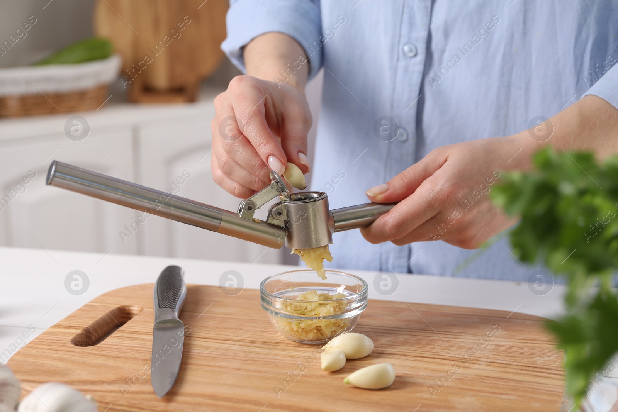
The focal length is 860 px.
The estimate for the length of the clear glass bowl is nine centimetres.
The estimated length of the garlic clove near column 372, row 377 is four centimetres.
